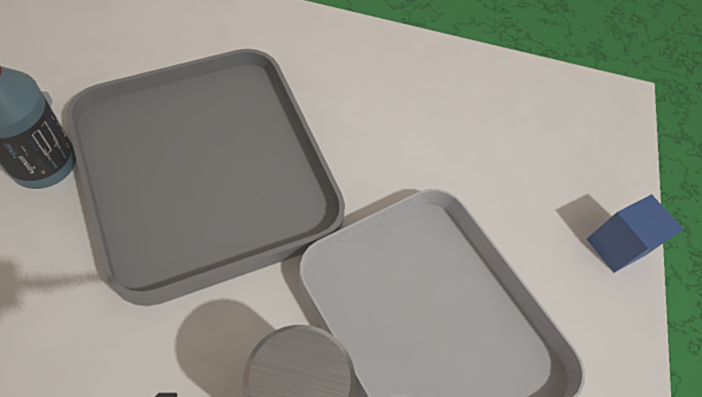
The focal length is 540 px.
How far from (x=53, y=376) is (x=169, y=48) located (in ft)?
1.23

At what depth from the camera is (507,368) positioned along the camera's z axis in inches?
18.76

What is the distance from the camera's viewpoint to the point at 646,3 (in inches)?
70.95

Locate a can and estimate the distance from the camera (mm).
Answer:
(298, 387), 345 mm

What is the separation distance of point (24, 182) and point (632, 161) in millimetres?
629

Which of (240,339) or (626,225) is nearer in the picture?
(240,339)

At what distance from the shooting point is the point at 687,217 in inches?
55.03

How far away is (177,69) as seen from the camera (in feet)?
1.91

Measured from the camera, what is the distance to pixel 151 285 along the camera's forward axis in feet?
1.56

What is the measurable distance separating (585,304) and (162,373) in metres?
0.39

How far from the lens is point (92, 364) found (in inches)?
17.32

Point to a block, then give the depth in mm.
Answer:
(634, 232), 497 mm

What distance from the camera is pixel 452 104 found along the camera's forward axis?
0.63 metres

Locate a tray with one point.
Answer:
(440, 325)

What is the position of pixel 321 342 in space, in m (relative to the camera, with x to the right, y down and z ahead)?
(-0.020, 0.097, 0.362)

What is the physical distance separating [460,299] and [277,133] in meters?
0.25

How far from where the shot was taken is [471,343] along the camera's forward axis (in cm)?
48.4

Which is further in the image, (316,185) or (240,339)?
(316,185)

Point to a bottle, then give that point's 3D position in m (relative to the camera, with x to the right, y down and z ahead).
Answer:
(13,121), at (-0.279, -0.064, 0.436)

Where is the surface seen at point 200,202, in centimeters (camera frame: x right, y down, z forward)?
(-14.7, 0.4, 52.4)
